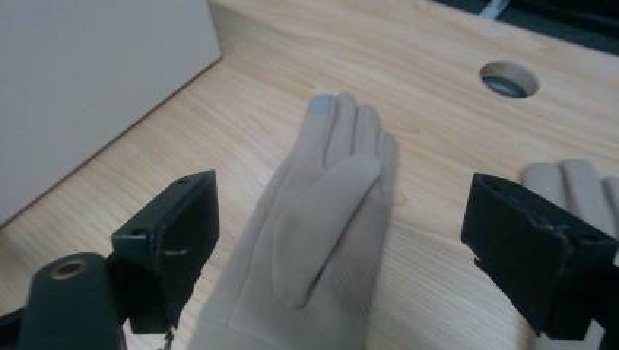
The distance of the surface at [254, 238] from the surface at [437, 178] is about 5 inches.
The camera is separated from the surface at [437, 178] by 9 inches.
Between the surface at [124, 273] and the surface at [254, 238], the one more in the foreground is the surface at [124, 273].
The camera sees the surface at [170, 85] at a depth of 11 inches.
